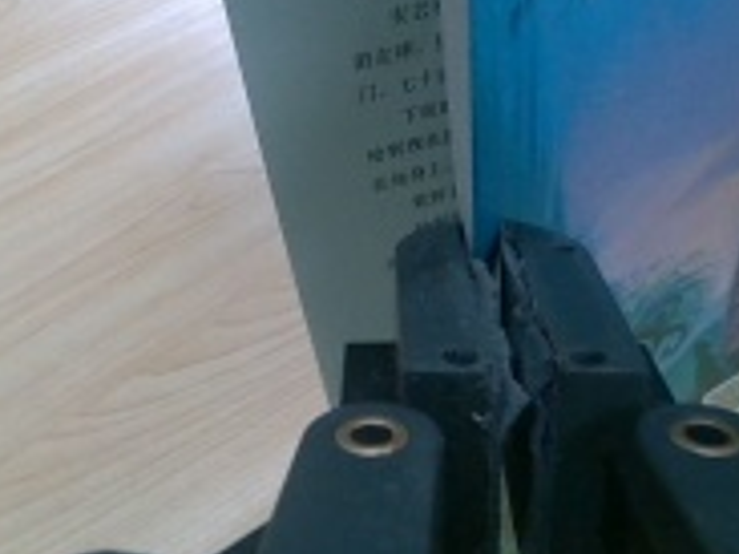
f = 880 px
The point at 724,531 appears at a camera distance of 0.06 m.
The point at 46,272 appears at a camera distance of 0.32 m.
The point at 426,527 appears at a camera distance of 0.06 m.
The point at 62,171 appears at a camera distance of 0.35 m.
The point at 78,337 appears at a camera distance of 0.31 m.
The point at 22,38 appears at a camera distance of 0.41 m.
